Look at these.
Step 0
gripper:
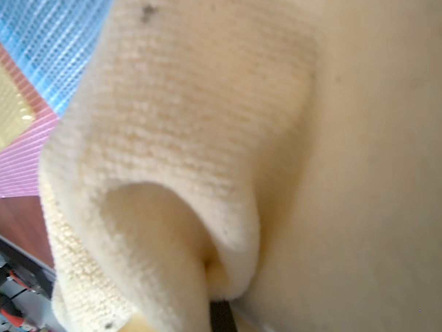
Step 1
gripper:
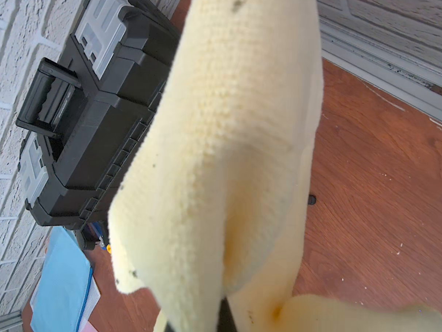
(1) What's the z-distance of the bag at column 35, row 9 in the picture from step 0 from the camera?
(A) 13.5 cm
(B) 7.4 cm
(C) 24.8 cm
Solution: B
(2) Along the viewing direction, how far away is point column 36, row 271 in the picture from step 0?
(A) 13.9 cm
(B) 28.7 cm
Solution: B
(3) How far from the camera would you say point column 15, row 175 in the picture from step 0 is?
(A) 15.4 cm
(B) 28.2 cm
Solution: A
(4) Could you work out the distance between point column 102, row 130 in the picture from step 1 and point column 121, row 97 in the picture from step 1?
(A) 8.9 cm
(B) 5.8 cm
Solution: B
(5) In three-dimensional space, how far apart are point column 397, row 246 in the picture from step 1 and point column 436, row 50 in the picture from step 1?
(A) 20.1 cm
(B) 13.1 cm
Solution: A
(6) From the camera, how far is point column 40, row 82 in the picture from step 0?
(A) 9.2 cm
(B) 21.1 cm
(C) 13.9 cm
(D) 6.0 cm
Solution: A
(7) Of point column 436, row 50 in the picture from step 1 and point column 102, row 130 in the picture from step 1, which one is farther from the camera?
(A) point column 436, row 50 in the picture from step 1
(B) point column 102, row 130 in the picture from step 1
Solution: B
